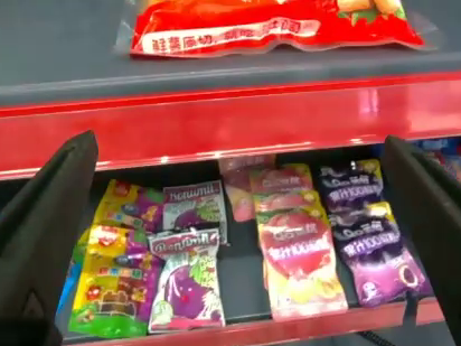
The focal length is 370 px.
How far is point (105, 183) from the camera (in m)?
0.660
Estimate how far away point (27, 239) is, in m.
0.081
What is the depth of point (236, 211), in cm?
63.0
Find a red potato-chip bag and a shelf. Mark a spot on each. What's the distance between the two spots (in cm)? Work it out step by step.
Red potato-chip bag: at (271, 6), depth ~ 21.1 cm
Shelf: at (191, 123), depth ~ 20.6 cm
Offset in the image plane ~ 8.2 cm
Depth offset = 21.1 - 20.6 = 0.5 cm
Distance = sqrt(offset in the image plane**2 + depth offset**2) = sqrt(8.2**2 + 0.5**2) = 8.2 cm
